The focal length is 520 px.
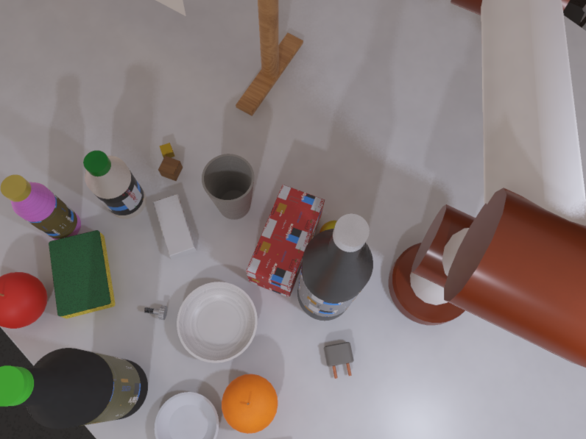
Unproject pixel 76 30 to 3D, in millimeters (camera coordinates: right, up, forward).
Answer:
(-359, 315, 863)

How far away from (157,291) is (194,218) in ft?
0.386

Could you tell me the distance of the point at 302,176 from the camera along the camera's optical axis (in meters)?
0.788

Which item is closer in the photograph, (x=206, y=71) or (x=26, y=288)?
(x=26, y=288)

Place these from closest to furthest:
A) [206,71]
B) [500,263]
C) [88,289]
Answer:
[500,263] → [88,289] → [206,71]

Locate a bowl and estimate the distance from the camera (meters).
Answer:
(187, 418), 0.672 meters

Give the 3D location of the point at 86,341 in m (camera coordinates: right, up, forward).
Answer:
(-0.280, -0.166, 0.704)

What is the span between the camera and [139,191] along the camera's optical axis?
2.403 feet

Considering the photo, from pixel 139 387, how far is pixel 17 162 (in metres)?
0.397

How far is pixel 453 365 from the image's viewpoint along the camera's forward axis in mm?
705

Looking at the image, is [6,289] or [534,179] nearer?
[534,179]

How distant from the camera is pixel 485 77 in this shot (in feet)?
1.399

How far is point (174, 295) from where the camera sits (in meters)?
0.726

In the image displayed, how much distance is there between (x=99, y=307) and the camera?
70.2 centimetres

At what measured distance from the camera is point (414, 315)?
0.693 m

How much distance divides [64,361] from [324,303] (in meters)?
0.274

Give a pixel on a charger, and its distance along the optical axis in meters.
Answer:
(339, 356), 0.687 meters

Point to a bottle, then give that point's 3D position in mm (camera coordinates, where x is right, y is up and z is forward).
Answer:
(335, 268), at (42, -48, 509)

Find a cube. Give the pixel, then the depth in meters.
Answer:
(170, 168), 0.761 meters

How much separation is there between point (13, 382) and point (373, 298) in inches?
18.38

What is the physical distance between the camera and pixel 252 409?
2.036 feet
